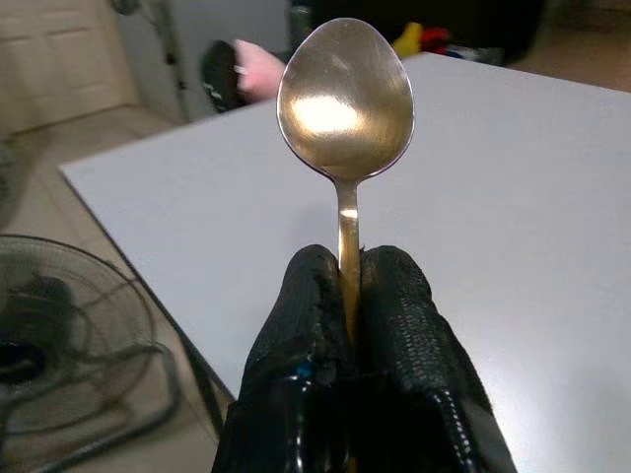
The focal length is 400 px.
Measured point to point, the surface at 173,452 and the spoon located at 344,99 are 873 mm apart.
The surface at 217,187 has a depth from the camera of 398 mm.
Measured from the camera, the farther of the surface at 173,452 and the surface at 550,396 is the surface at 173,452.
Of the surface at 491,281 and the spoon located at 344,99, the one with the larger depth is the surface at 491,281.
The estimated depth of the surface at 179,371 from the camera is 913 mm.
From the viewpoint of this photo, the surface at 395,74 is 121 mm away.
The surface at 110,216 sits 368 mm from the camera.
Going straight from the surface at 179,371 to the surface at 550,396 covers 855 mm.
